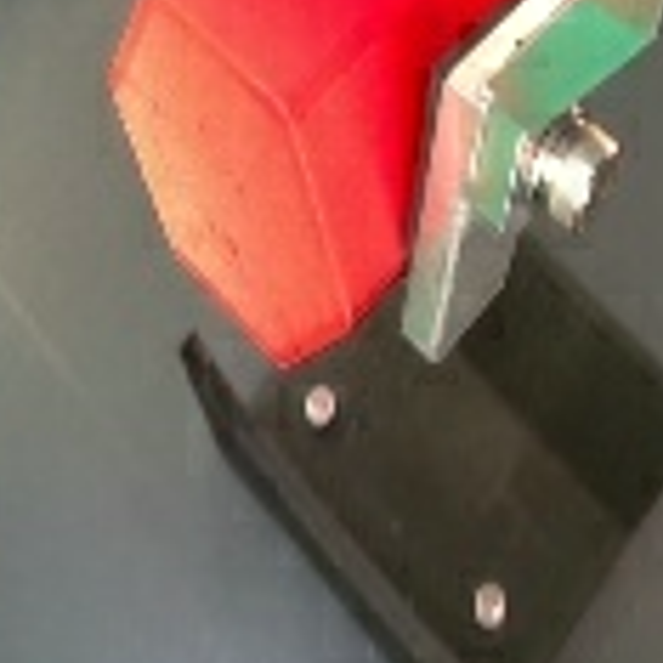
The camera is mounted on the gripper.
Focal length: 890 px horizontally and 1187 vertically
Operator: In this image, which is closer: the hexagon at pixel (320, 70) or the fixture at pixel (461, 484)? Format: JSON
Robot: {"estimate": "hexagon"}
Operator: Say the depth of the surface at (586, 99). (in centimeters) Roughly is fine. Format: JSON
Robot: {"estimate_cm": 36}
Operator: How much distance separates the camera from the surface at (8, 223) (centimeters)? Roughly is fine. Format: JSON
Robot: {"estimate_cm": 35}
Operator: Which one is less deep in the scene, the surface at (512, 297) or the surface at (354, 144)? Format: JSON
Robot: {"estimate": "surface at (354, 144)"}
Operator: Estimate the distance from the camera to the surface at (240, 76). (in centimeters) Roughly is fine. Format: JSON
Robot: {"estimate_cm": 11}
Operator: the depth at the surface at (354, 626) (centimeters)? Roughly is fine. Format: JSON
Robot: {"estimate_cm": 30}
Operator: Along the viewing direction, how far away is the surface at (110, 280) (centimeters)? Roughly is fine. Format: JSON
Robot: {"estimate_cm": 34}
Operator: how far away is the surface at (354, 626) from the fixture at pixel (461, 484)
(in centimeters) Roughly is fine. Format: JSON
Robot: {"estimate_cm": 5}
